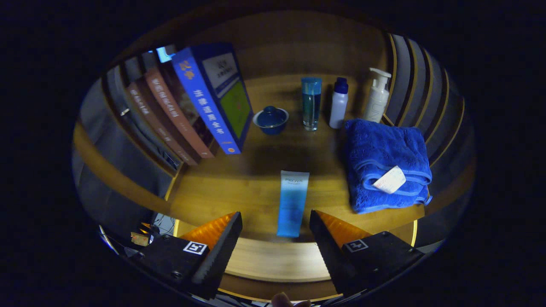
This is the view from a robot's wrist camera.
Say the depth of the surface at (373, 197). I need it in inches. About 5.9 inches.
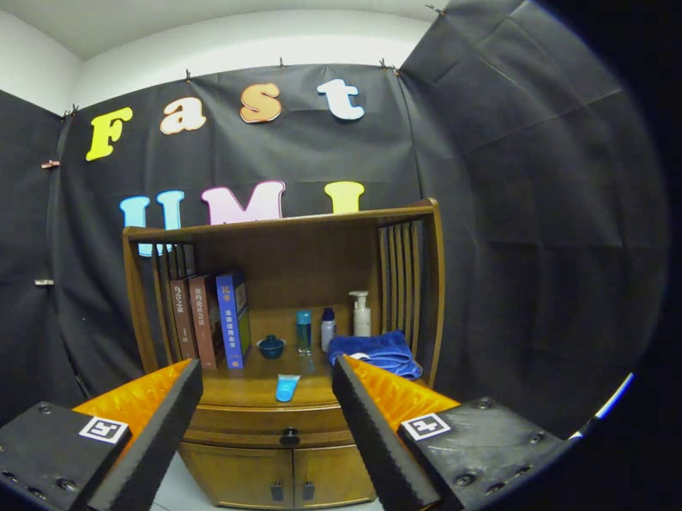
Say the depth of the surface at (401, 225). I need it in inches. About 26.6 inches.
